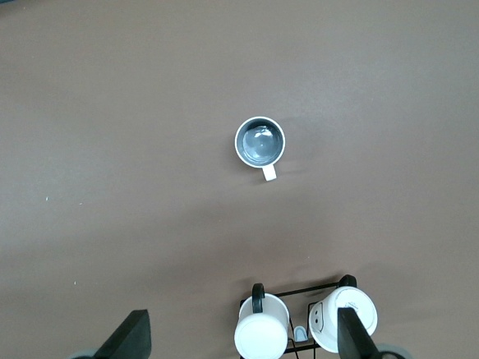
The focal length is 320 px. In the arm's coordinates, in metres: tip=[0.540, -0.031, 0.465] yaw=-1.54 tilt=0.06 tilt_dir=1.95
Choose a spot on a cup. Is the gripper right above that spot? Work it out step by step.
Cup: at (260, 137)
Where the gripper would land: (269, 196)
Offset right in the picture ≈ -0.015 m
Offset up in the picture ≈ 0.113 m
Picture right, in the arm's axes = (cos(yaw), sin(yaw)) = (cos(-1.54), sin(-1.54)) = (0.031, -1.000)
Picture up, in the arm's axes = (-sin(yaw), cos(yaw)) = (1.000, 0.031)
Move = offset right * picture right + offset up * picture up = -0.015 * (0.031, -1.000) + 0.113 * (1.000, 0.031) = (0.113, 0.019) m
Goal = tip + move = (0.540, -0.031) + (0.113, 0.019) = (0.653, -0.012) m
Length of the move = sqrt(0.113^2 + 0.019^2) = 0.115 m
Lined up (within 0.02 m)? 0.115 >= 0.02, so no
